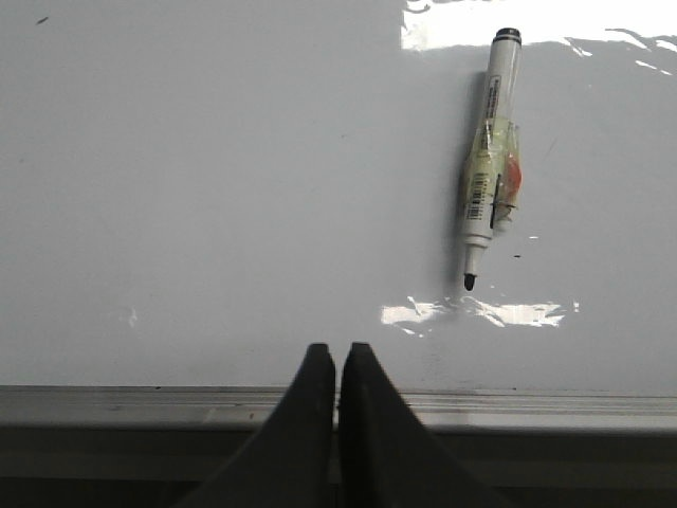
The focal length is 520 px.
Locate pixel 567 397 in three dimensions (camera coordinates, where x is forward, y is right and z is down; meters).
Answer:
(0.258, 0.112, 0.081)

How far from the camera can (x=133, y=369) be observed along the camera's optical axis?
0.863 ft

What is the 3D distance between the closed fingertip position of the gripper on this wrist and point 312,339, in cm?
15.0

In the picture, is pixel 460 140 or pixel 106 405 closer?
pixel 106 405

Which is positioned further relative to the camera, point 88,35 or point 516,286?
point 88,35

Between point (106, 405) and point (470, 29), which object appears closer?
point (106, 405)

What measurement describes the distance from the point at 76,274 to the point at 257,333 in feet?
0.326

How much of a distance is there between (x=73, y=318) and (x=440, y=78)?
232 millimetres

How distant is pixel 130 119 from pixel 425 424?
0.223 metres

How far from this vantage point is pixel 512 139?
27.4 centimetres

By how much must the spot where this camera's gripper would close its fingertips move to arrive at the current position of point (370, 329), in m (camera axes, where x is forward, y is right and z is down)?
(0.149, 0.017, 0.016)

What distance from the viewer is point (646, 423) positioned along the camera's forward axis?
0.251 m

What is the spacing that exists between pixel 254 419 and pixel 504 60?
22.1 cm

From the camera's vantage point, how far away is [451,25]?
29.7cm

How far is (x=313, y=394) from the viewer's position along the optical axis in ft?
0.292

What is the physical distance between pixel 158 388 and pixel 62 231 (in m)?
0.097

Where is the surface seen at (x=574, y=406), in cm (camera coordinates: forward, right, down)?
(25.5, 11.4, 8.4)

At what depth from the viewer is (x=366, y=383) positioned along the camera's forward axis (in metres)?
0.094

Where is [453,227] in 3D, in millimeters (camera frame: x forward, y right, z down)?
(275, 60, -3)

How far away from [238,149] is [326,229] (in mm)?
65

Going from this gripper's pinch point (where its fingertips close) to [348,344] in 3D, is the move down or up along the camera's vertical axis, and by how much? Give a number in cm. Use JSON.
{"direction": "down", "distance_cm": 2.3}

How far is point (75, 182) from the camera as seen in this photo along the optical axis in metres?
0.282

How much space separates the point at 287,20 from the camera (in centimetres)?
30.0

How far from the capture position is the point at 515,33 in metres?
0.275

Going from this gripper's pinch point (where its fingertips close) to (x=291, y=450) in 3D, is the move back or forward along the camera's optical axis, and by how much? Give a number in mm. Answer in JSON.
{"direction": "back", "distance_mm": 43}
